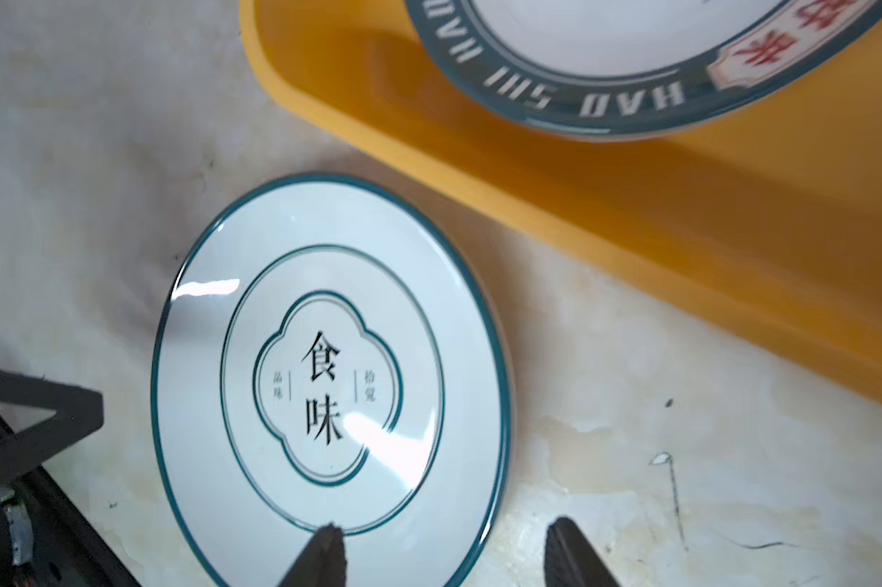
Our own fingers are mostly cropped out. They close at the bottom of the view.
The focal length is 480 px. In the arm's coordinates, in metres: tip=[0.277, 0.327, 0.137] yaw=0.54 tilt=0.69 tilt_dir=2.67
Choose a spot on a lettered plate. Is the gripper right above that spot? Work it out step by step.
Lettered plate: pixel (626, 1)
Spot straight below the gripper: (554, 429)
Offset right in the image ≈ 0.037 m
Offset up in the image ≈ 0.156 m
Image right, in the arm's axes = (cos(yaw), sin(yaw)) = (cos(0.54), sin(0.54)) = (0.858, 0.514)
Image up, in the arm's axes = (-sin(yaw), cos(yaw)) = (-0.514, 0.858)
Move = offset right * image right + offset up * image up = 0.037 * (0.858, 0.514) + 0.156 * (-0.514, 0.858) = (-0.048, 0.153) m
Target = tip + move = (0.277, 0.327) + (-0.048, 0.153) = (0.229, 0.480) m
Distance to move = sqrt((-0.048)^2 + 0.153^2) = 0.160 m
Lined up (within 0.02 m)? 0.160 >= 0.02, so no
